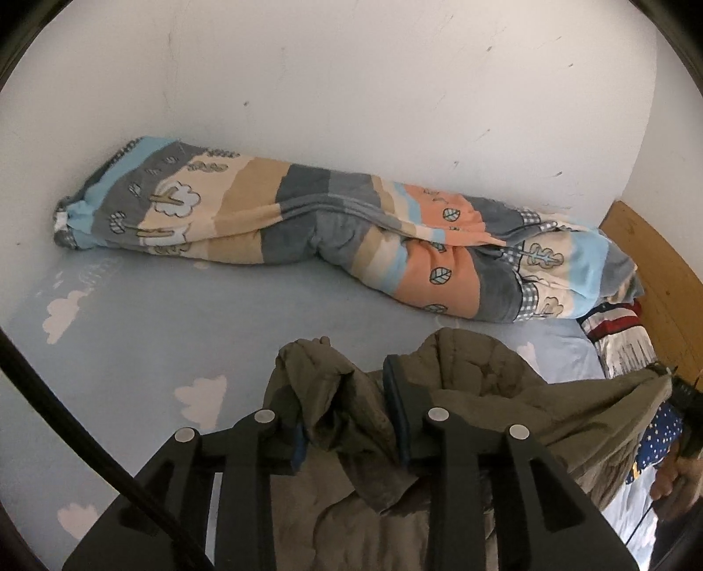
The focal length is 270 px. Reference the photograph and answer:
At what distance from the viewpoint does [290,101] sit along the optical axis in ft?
2.202

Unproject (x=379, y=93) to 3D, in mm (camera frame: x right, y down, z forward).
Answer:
(91, -613, 656)

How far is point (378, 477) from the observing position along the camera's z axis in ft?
0.261

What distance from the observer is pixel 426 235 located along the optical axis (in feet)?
1.755

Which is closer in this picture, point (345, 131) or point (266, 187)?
point (266, 187)

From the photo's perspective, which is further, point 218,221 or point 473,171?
point 473,171

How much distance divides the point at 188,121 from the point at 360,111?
591 mm

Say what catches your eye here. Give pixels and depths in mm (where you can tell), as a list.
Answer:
- olive-green padded jacket (475, 395)
- white wall (351, 88): 649 mm
- pale blue bed sheet (154, 351): 335 mm
- rolled quilt (307, 229): 489 mm

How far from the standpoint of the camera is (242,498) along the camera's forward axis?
43mm

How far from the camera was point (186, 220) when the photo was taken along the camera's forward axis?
45.4 centimetres

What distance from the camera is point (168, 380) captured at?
1.020 ft

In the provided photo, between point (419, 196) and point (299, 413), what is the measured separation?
2.165ft

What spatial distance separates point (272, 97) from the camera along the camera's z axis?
2.153 feet

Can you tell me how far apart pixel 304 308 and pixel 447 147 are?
2.334 feet

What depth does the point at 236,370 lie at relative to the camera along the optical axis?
1.166 feet

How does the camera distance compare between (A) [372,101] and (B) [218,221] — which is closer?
(B) [218,221]

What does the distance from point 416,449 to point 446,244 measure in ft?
1.786

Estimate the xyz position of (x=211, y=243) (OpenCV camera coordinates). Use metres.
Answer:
(-0.270, -0.098, 0.469)
